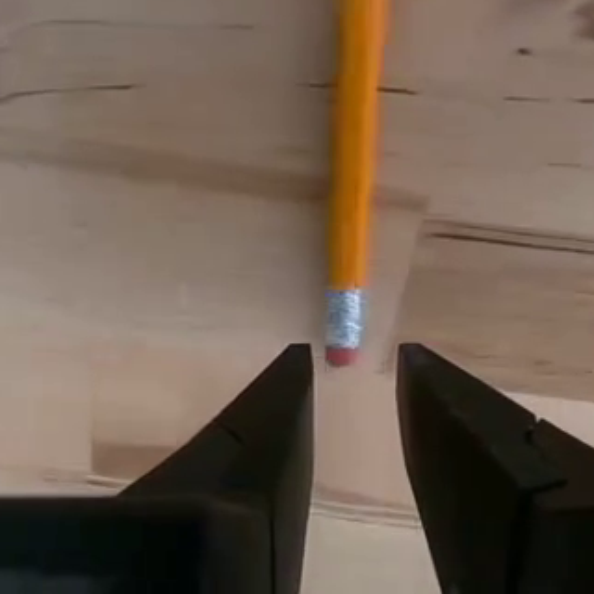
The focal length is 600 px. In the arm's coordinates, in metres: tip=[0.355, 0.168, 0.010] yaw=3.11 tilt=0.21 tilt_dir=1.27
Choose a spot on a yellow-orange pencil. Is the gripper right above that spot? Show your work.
Yellow-orange pencil: at (351, 249)
Where the gripper would land: (363, 318)
Gap right in the image ≈ -0.004 m
Gap up in the image ≈ 0.016 m
Image right, in the arm's axes = (cos(yaw), sin(yaw)) = (cos(3.11), sin(3.11)) = (-1.000, 0.032)
Image up, in the arm's axes = (-sin(yaw), cos(yaw)) = (-0.032, -1.000)
Move = gap right × image right + gap up × image up = -0.004 × (-1.000, 0.032) + 0.016 × (-0.032, -1.000) = (0.003, -0.016) m
Goal = tip + move = (0.355, 0.168) + (0.003, -0.016) = (0.358, 0.152) m
Length of the move = √(0.003² + (-0.016)²) = 0.016 m
Lined up (within 0.02 m)? 0.016 < 0.02, so yes
